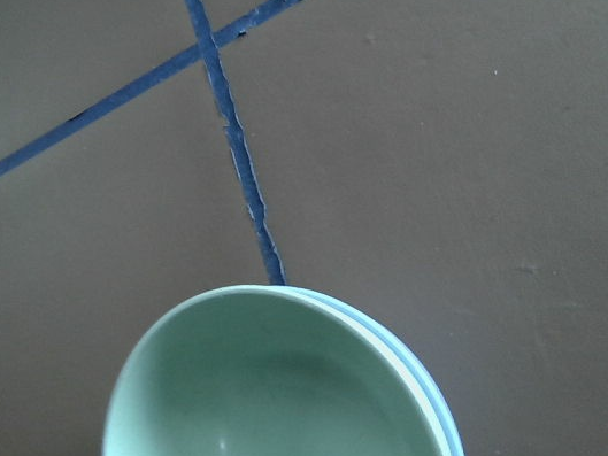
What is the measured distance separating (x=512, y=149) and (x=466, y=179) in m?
0.022

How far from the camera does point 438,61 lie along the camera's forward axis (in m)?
0.243

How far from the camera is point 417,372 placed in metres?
0.224

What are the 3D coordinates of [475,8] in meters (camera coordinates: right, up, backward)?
(0.076, 0.097, -0.239)

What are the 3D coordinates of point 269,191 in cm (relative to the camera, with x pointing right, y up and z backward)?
(-1.7, 1.9, -26.9)

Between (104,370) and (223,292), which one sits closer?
(223,292)

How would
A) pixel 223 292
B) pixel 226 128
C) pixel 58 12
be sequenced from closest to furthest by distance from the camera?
pixel 223 292 → pixel 226 128 → pixel 58 12

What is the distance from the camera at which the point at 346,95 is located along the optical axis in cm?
25.8

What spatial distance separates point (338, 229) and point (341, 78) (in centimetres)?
7.3

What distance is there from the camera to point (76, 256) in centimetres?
31.2

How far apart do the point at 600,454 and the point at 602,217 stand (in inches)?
3.62

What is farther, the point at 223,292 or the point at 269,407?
the point at 269,407

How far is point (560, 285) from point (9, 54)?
13.98 inches

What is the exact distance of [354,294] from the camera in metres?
0.247

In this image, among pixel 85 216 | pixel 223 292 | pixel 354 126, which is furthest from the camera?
pixel 85 216

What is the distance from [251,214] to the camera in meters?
0.272

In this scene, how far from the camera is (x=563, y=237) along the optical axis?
21.8cm

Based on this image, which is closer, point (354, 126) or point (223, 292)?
point (223, 292)

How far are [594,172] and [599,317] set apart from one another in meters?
0.057

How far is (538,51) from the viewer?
0.228 m

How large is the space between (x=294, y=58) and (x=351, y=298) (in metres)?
0.124

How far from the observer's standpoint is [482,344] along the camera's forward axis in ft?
0.739

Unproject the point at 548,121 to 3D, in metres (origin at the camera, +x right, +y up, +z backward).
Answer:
(0.101, 0.044, -0.224)
